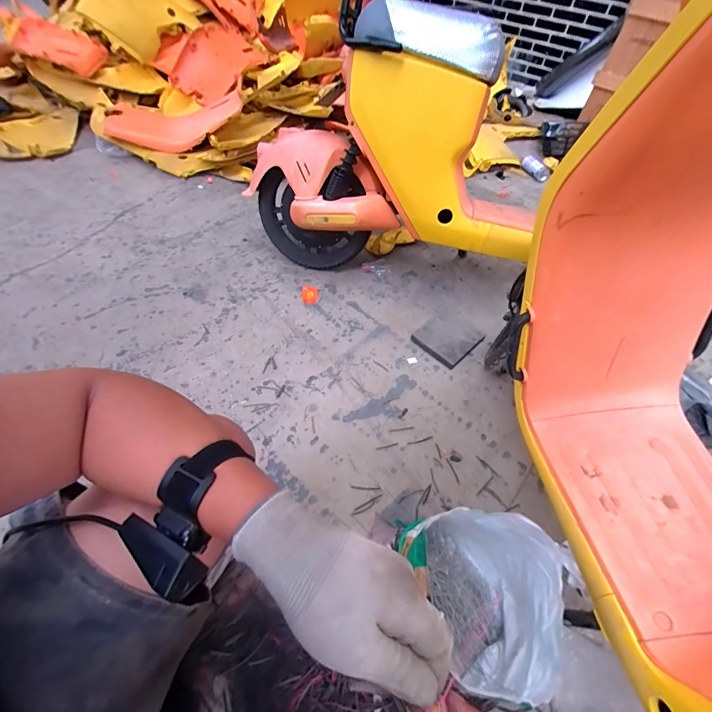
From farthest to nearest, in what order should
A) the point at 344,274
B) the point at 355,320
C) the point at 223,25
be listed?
the point at 223,25 > the point at 344,274 > the point at 355,320

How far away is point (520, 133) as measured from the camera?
6.968ft

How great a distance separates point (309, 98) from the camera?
6.700 ft

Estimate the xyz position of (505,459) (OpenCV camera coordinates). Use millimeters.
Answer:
(373, 259, 901)

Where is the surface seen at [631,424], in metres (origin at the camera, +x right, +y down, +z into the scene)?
(0.503, 0.126, 0.661)

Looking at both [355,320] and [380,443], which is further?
[355,320]

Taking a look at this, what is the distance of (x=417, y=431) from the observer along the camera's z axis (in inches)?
36.74

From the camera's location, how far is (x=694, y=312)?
22.95 inches

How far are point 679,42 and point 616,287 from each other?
0.309m

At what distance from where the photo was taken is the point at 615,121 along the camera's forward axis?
0.383 metres

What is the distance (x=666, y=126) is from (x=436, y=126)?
2.242 feet

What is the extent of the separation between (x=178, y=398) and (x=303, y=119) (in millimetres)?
1892

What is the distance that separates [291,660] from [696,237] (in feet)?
2.929

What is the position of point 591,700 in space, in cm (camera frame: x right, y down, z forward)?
(39.8, 58.1, 61.0)

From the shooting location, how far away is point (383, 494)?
829 mm

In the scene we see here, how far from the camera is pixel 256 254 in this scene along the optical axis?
1.363 meters

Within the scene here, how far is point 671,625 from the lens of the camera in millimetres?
477

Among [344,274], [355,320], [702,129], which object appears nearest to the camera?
[702,129]

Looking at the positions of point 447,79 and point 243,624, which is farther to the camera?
point 447,79

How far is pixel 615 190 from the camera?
430 mm

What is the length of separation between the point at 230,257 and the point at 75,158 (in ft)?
3.891

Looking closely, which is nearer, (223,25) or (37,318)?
(37,318)

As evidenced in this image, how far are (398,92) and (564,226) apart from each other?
630mm
